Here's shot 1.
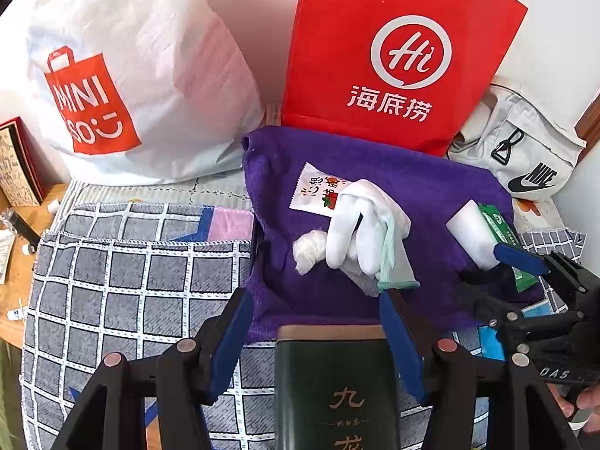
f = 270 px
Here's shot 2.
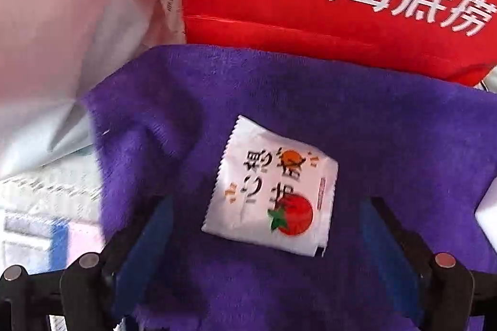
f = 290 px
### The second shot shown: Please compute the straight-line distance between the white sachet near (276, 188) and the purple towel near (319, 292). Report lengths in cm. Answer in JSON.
{"value_cm": 6.1}

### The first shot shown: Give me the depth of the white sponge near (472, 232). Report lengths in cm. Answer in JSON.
{"value_cm": 27.5}

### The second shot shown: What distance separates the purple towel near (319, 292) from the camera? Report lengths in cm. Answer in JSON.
{"value_cm": 13.4}

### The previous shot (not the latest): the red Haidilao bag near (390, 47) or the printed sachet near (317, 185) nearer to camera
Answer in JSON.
{"value": "red Haidilao bag"}

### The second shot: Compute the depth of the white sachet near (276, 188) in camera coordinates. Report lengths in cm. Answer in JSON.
{"value_cm": 14.8}

